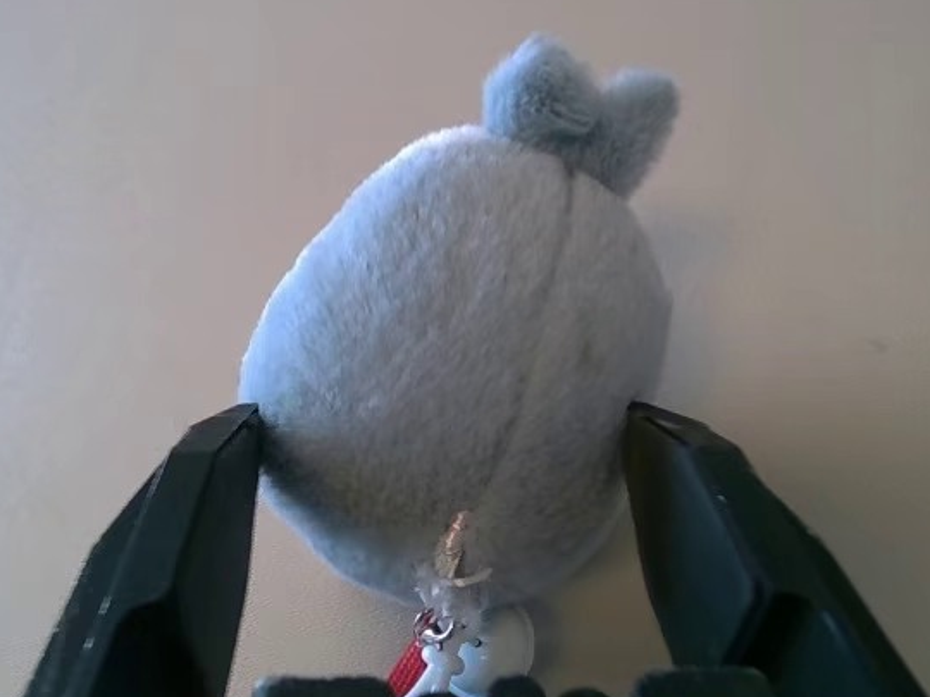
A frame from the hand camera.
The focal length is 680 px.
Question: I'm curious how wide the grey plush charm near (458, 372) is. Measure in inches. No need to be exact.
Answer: 3 in.

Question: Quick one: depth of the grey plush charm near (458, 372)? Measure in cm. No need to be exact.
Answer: 11 cm.

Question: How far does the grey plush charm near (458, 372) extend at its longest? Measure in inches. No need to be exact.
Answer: 4 in.

